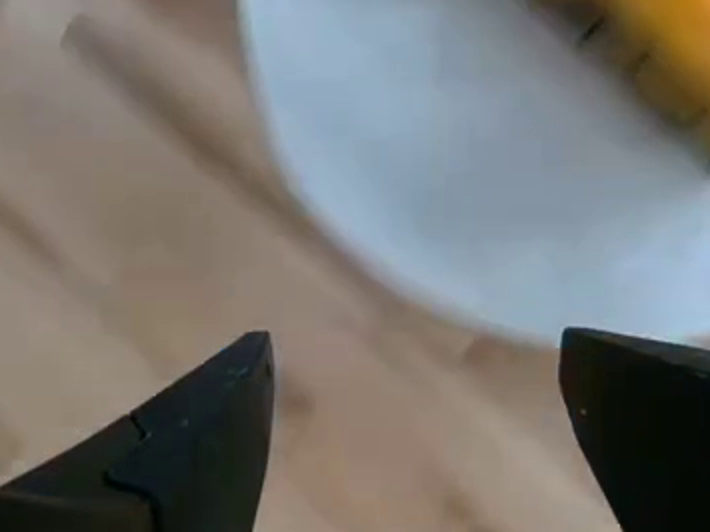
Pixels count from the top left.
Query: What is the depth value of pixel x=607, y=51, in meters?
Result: About 0.311 m.
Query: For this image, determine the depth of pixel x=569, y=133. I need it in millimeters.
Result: The depth is 314 mm.
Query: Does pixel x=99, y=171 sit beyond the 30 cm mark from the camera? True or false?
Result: True
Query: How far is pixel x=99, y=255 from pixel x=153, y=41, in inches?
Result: Close to 4.7 in.
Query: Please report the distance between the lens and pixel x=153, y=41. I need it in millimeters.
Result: 350 mm.
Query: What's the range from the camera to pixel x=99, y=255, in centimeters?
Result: Roughly 35.3 cm from the viewpoint.
